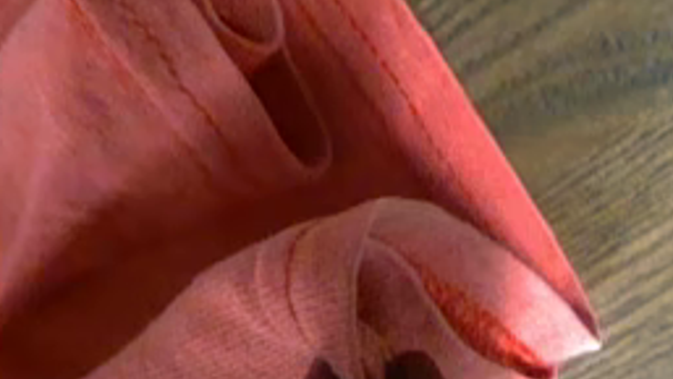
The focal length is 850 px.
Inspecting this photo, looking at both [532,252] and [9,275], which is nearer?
[532,252]

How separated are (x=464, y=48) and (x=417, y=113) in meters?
0.013

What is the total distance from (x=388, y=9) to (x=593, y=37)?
3.2 centimetres

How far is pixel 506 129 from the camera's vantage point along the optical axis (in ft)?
0.445

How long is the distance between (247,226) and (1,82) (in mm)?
59

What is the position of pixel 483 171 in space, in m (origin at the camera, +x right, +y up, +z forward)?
(0.024, 0.003, 0.136)

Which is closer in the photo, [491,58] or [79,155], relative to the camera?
[491,58]

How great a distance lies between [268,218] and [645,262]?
6.3cm

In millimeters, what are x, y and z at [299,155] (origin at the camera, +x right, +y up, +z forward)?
(-6, 6, 147)

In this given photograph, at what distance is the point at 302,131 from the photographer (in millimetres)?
145

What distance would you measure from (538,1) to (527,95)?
0.015 m

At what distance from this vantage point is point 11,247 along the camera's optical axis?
6.80 inches

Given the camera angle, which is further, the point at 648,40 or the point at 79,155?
the point at 79,155

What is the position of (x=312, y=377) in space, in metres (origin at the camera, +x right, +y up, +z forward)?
(-0.002, -0.018, 0.087)

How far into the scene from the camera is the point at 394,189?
5.57 inches

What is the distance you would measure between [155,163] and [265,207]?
2.1cm

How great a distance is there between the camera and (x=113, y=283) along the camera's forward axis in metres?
0.169

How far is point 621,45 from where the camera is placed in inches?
4.91

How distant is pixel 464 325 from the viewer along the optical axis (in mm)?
137

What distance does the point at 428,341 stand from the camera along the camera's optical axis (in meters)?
0.133

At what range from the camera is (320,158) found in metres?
0.145
